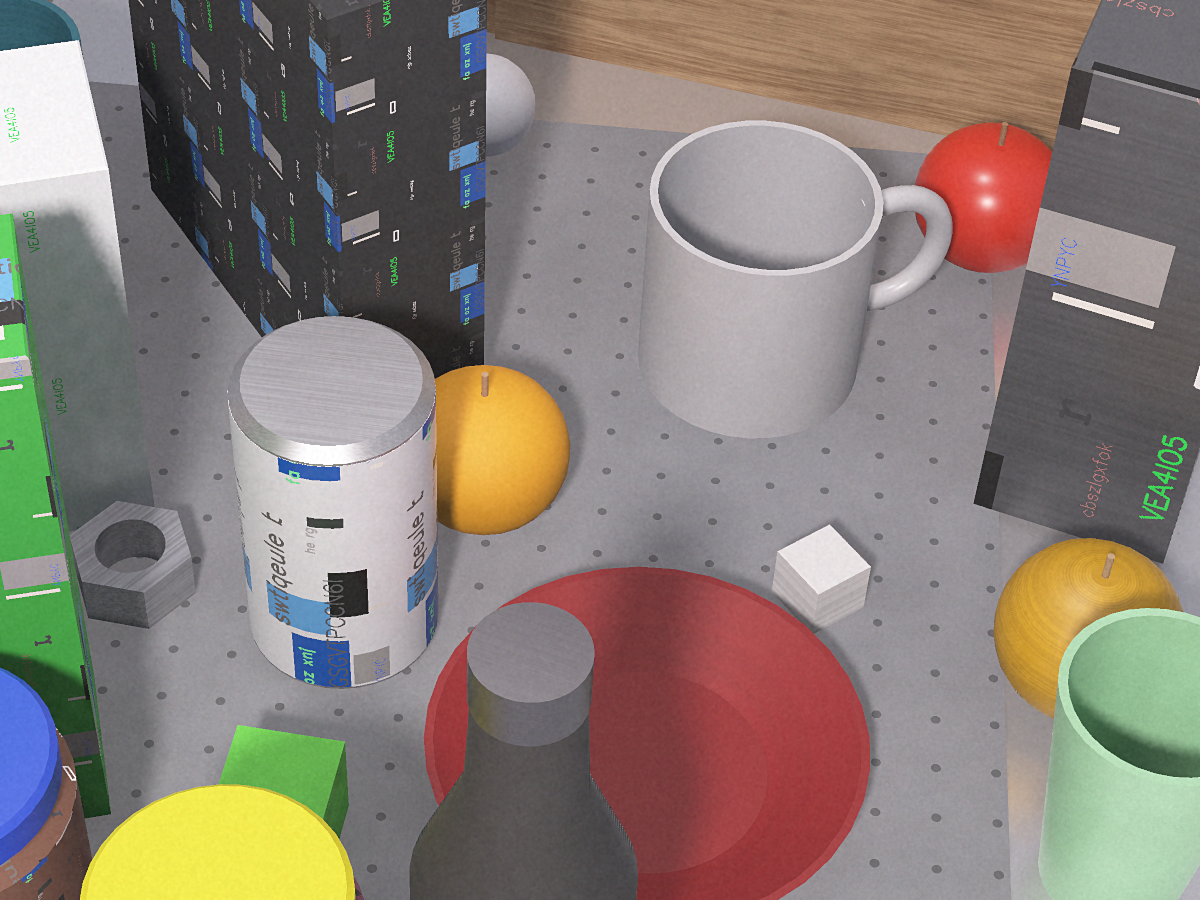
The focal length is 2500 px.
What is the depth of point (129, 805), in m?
0.83
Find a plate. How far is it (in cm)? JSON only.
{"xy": [699, 731], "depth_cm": 85.2}
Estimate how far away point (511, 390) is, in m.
0.89
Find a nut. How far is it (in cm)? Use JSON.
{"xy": [126, 541], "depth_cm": 89.3}
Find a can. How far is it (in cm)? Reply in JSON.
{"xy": [337, 499], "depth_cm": 78.7}
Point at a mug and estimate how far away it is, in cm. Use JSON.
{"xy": [761, 321], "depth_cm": 90.6}
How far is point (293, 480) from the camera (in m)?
0.78
